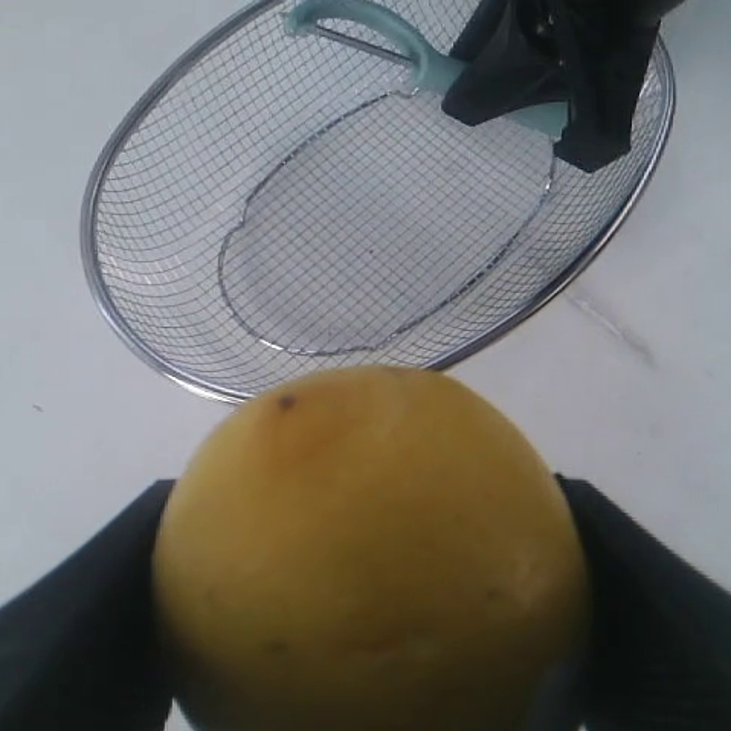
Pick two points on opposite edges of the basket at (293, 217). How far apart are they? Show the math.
Real span ≈ 22.9 cm
Edge pixels: (90, 181), (607, 241)
Span in the image = √((607 − 90)² + (241 − 181)²) = 520 px
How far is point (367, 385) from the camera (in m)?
0.101
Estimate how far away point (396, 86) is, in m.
0.423
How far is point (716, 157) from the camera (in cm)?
42.1
